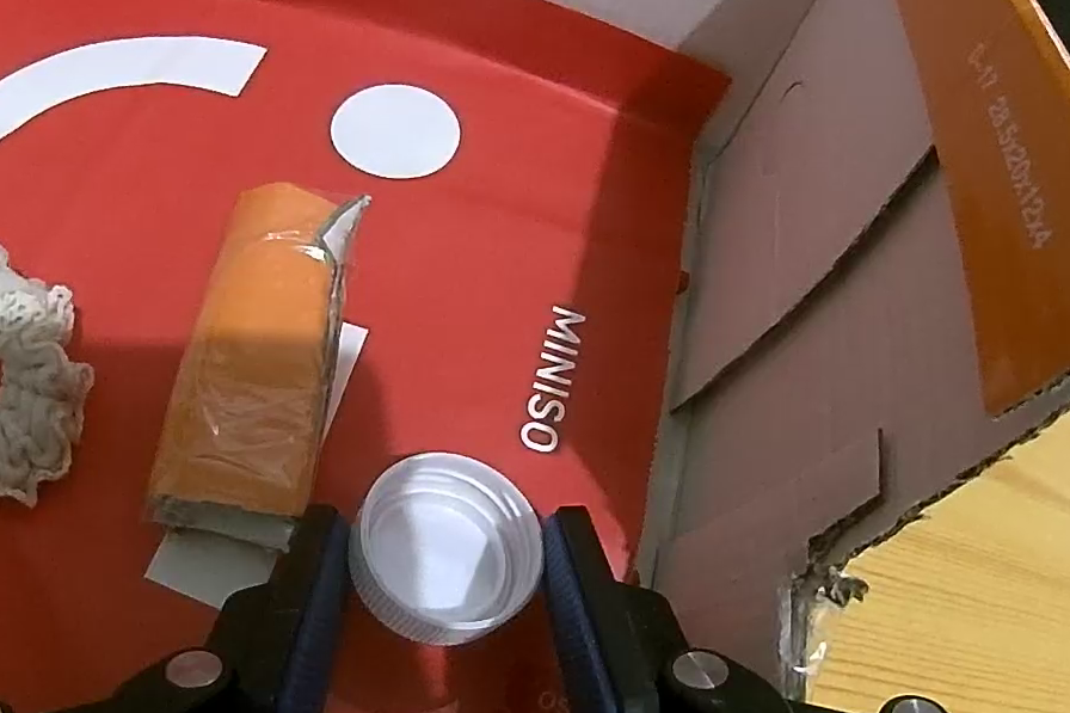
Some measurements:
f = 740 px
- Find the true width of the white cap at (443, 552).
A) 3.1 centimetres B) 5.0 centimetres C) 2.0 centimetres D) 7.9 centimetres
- A) 3.1 centimetres
